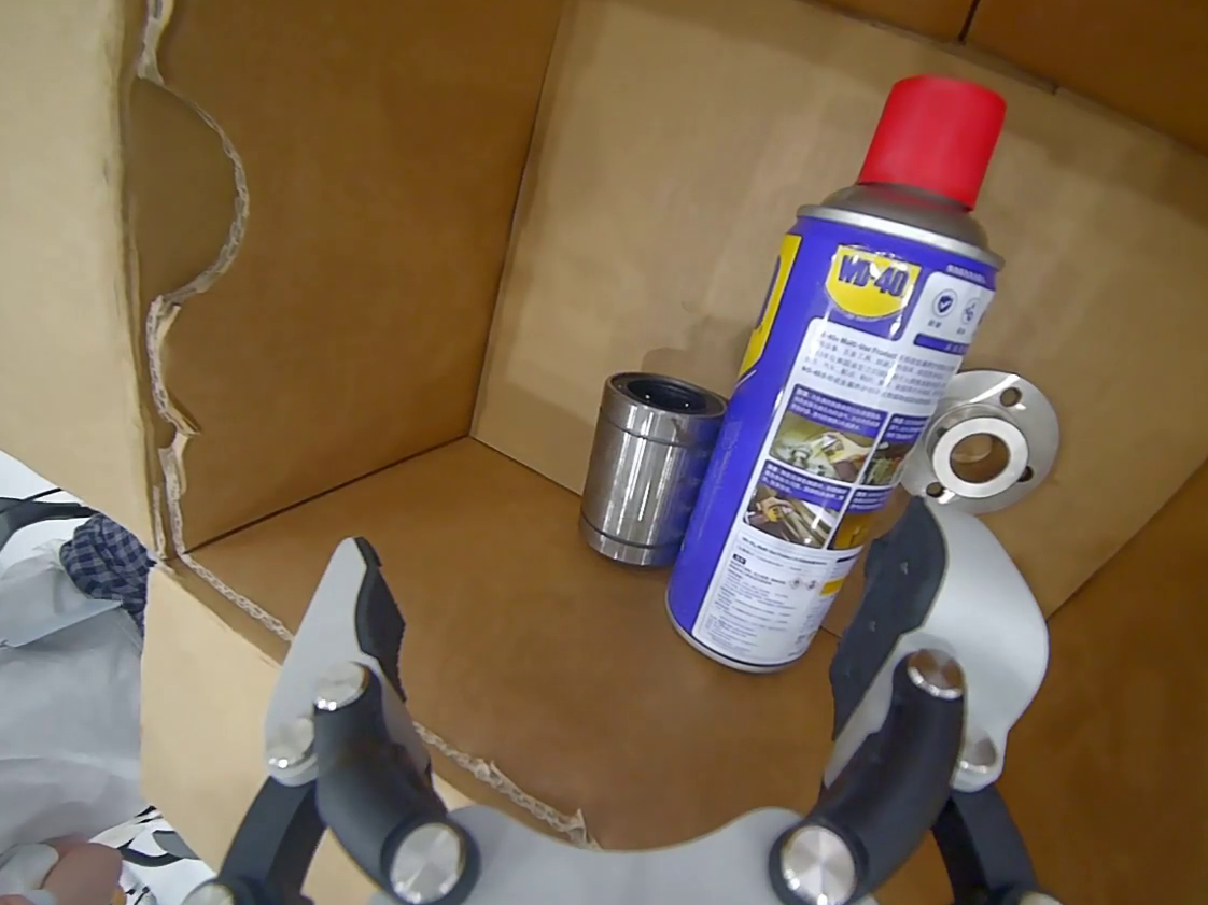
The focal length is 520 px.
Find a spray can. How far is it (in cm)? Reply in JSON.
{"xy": [881, 287], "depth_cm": 13.1}
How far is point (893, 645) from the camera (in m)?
0.081
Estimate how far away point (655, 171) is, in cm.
19.7
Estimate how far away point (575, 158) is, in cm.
20.6
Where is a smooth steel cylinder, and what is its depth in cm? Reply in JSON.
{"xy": [656, 425], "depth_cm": 18.7}
